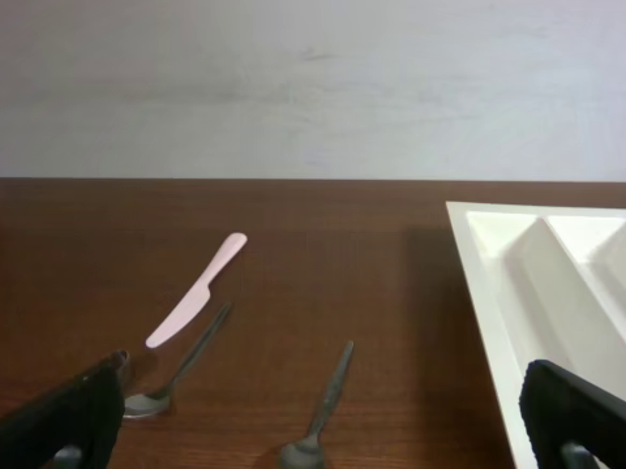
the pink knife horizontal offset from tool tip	115 mm left
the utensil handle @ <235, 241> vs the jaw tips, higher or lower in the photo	Higher
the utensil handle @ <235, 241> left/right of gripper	Left
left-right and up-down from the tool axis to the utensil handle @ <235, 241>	98 mm left / 136 mm down
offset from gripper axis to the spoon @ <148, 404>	117 mm left / 152 mm down
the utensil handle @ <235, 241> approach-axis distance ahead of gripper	338 mm
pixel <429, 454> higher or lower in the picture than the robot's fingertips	Lower
